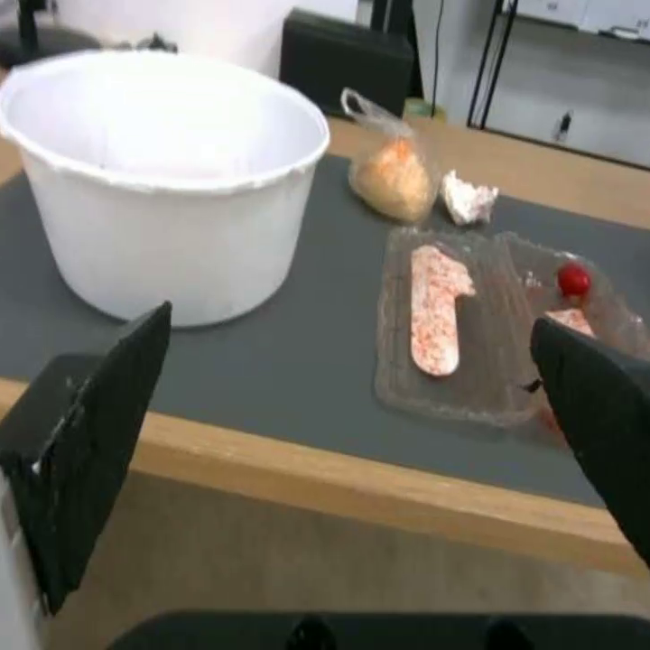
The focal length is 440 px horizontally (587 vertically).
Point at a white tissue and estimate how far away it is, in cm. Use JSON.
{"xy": [470, 201], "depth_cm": 48.5}
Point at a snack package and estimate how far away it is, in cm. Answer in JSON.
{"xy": [395, 177], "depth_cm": 45.4}
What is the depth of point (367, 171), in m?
0.467
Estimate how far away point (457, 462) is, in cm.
27.4
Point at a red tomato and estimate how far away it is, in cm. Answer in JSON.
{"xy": [573, 278], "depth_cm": 39.7}
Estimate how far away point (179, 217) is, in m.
0.253
